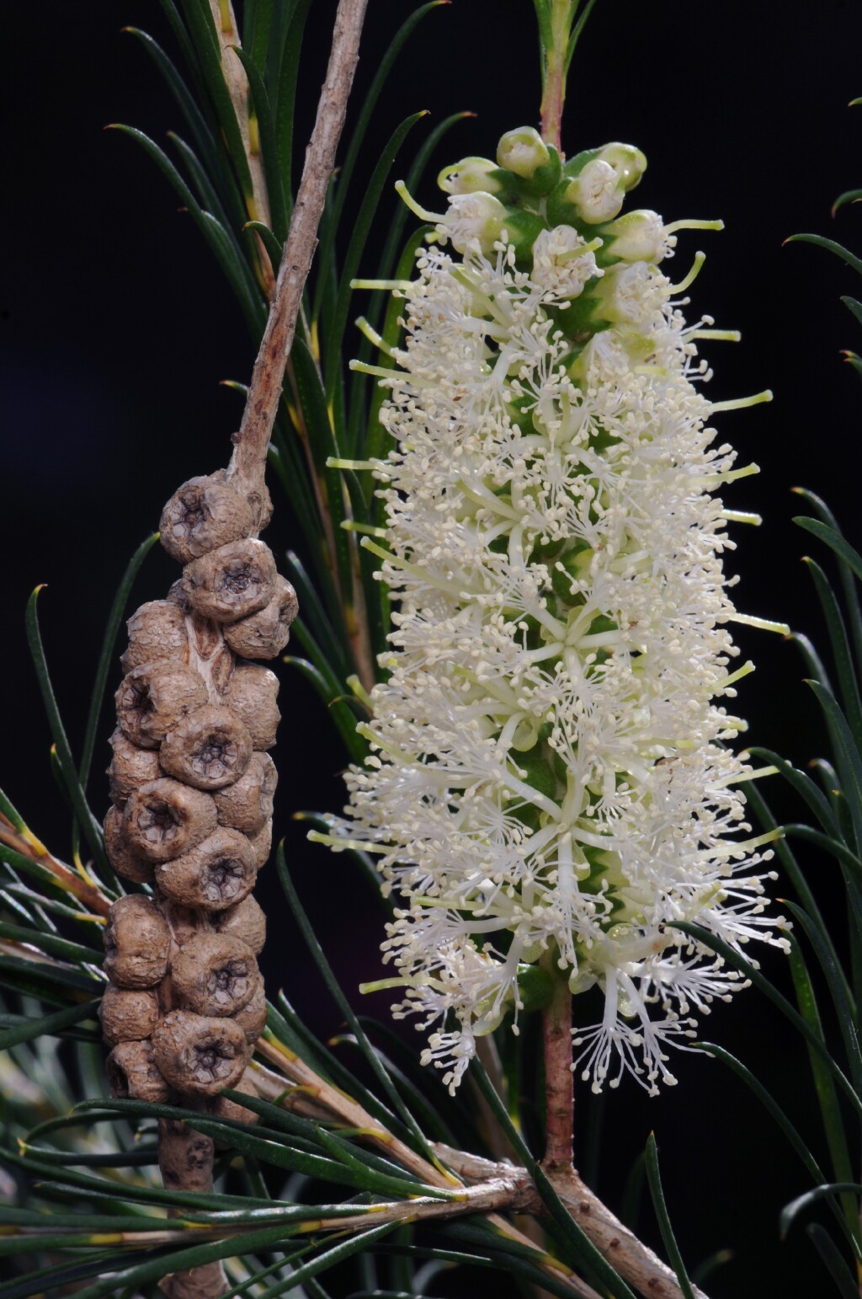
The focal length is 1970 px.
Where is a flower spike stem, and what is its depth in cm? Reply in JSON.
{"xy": [560, 1077], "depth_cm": 11.8}
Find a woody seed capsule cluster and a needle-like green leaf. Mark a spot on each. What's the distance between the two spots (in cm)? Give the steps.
Woody seed capsule cluster: at (195, 814), depth ≈ 10.5 cm
Needle-like green leaf: at (61, 737), depth ≈ 11.8 cm
Gap across the image ≈ 1.0 cm
Depth gap = 11.8 - 10.5 = 1.3 cm
Distance = √(gap across the image² + depth gap²) = √(1.0² + 1.3²) = 1.6 cm
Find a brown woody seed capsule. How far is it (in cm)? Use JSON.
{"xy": [210, 872], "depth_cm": 10.6}
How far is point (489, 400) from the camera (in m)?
0.12
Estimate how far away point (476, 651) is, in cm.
11.5
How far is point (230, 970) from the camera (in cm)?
10.7
